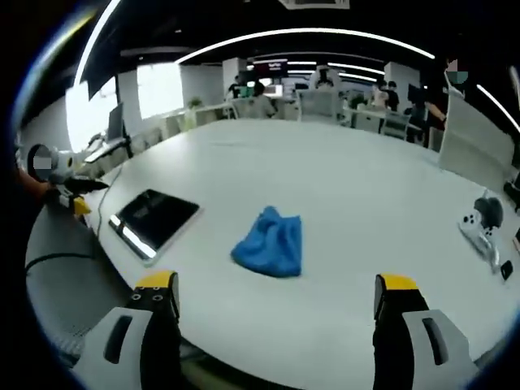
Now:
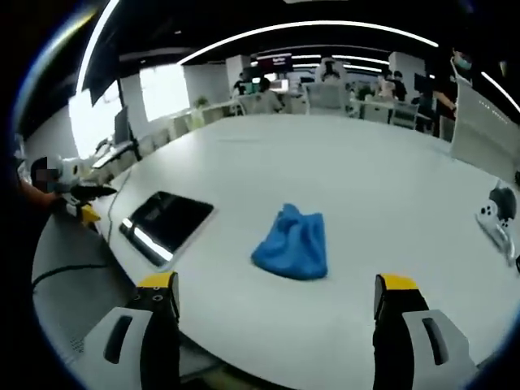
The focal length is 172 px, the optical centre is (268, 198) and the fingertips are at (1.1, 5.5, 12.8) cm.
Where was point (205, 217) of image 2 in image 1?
[190, 215]
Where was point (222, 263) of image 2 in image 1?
[204, 259]
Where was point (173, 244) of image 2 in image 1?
[159, 240]
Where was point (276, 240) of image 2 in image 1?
[255, 240]
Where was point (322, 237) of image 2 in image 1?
[298, 238]
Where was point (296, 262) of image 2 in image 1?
[273, 260]
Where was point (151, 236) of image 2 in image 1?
[138, 235]
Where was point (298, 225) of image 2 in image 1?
[275, 226]
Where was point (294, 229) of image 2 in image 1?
[271, 230]
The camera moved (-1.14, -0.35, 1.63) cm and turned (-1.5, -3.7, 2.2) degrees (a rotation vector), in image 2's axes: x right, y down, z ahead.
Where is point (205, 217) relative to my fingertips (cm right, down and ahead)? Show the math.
Match in image 1: (190, 215)
Lens distortion: small
With the camera's turn undone = (190, 215) rotated by (1.5, 3.7, -2.2) degrees = (204, 213)
Disparity in y = 213 − 217 = -4 px, too small to triangulate
Estimated depth ≈ 28.9 cm
Right of the camera ≈ -11.3 cm
Down from the camera ≈ 3.4 cm
From the fingertips = (right, down, depth) − fingertips = (-11.3, 3.4, 28.9) − (1.1, 5.5, 12.8) = (-12.4, -2.1, 16.1) cm
Would closing now pinch that exact spot? no
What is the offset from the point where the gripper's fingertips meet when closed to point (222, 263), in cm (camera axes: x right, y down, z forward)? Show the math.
Match in image 1: (204, 259)
Lens distortion: small
With the camera's turn undone = (204, 259) rotated by (1.5, 3.7, -2.2) degrees = (219, 255)
Disparity in y = 255 − 263 = -8 px, too small to triangulate
Estimated depth ≈ 21.7 cm
Right of the camera ≈ -6.4 cm
Down from the camera ≈ 8.9 cm
From the fingertips = (right, down, depth) − fingertips = (-6.4, 8.9, 21.7) − (1.1, 5.5, 12.8) = (-7.5, 3.4, 8.9) cm
Would closing now pinch that exact spot? no
